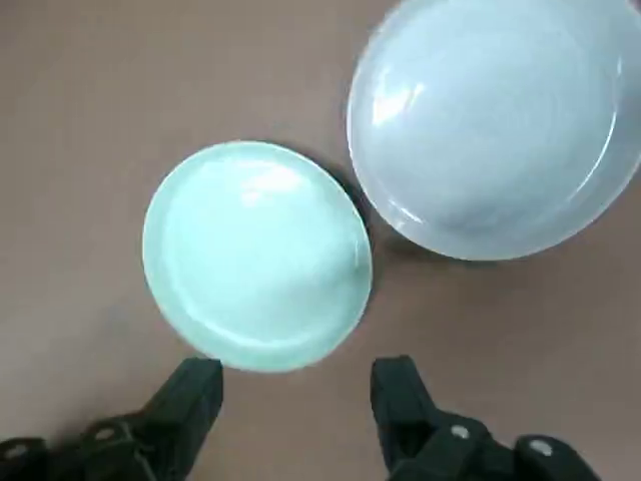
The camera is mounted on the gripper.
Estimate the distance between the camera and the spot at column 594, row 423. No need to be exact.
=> Depth: 30 centimetres.
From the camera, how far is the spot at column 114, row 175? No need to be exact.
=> 32 centimetres from the camera.
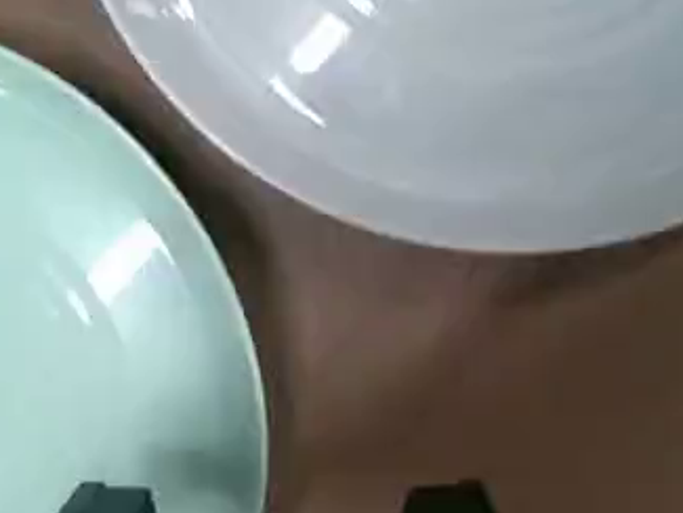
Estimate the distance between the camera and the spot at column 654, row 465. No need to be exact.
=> Depth: 19 centimetres.
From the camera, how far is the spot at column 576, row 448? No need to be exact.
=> 19 centimetres from the camera.
